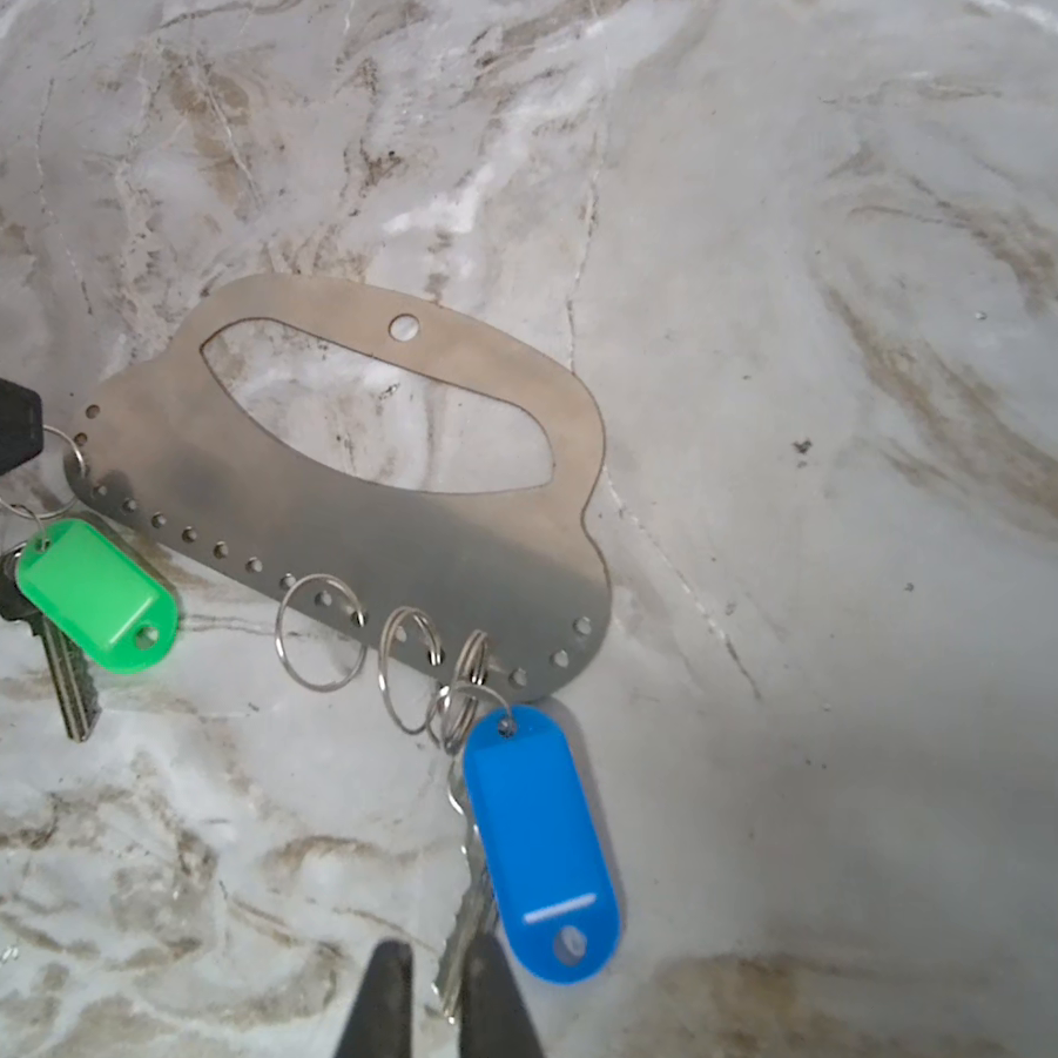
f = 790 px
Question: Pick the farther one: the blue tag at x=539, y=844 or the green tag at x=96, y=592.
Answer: The green tag is more distant.

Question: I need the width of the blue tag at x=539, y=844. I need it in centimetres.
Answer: Maybe 2.2 centimetres.

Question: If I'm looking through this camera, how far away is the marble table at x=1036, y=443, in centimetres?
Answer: That's 16.7 centimetres.

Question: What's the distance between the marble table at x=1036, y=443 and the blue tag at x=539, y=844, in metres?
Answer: It comes to 0.131 metres.

